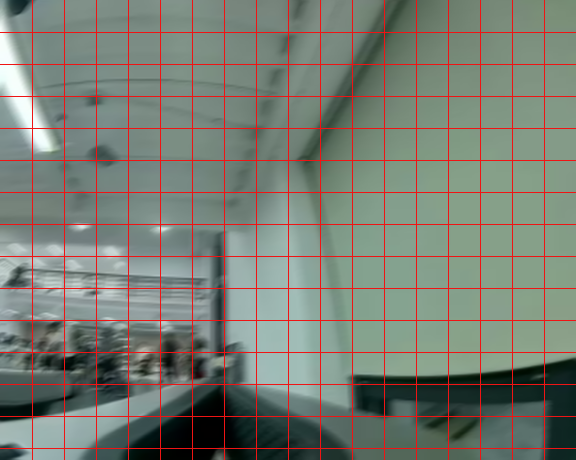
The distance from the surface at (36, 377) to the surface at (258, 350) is 168 centimeters.
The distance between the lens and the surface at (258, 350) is 157 centimeters.
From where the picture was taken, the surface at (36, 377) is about 9 centimeters away.
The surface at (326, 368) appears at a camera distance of 97 centimeters.
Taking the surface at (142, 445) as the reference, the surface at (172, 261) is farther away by 354 centimeters.
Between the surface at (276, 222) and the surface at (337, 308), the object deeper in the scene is the surface at (276, 222).
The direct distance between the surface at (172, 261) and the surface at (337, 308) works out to 332 centimeters.
